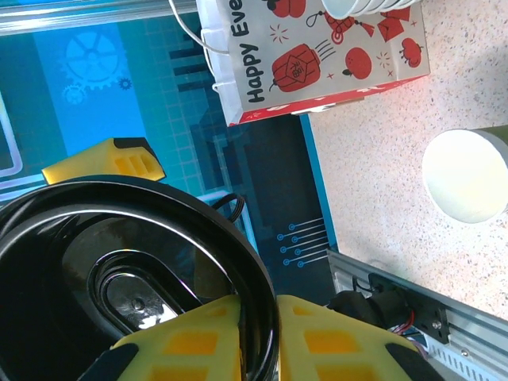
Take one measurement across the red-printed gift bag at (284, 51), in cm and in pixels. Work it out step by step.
Physical size ~ 29.0 cm
Opposite edges: (209, 63), (423, 31)
Size in the image = sqrt((423 - 209)**2 + (63 - 31)**2) = 216 px
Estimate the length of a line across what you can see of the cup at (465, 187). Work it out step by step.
Physical size ~ 8.5 cm
Opposite edges: (465, 130), (465, 222)
Size in the image = 222 - 130 = 92 px
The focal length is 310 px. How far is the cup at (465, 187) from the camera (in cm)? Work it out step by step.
Distance from the camera = focal length * physical size / size in the image = 310 * 8.5 / 92 = 28.6 cm
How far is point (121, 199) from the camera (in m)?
0.08
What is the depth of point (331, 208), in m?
0.80
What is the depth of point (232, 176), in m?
0.84
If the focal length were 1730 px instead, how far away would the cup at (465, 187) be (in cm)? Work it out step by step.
Distance from the camera = focal length * physical size / size in the image = 1730 * 8.5 / 92 = 159.8 cm
